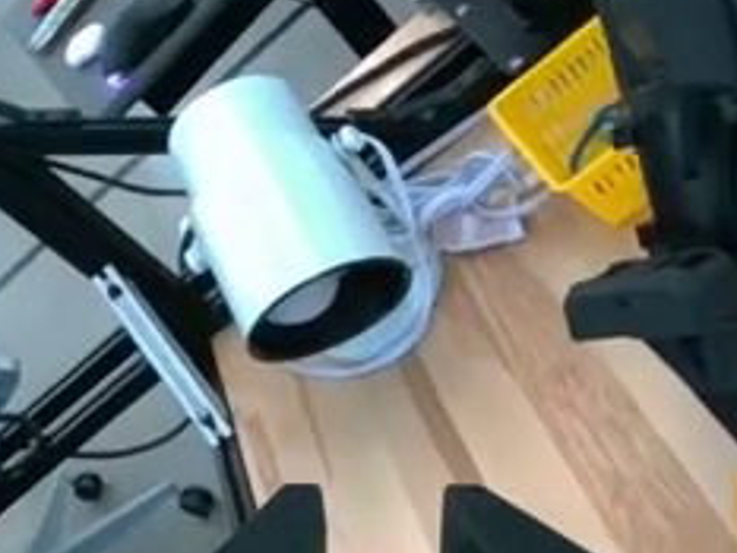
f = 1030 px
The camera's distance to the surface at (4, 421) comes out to 86.1 centimeters.
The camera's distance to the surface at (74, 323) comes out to 265.1 centimeters.
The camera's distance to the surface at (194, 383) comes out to 72.4 centimeters.
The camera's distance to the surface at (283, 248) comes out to 57.9 centimeters.
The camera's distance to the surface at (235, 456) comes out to 69.9 centimeters.
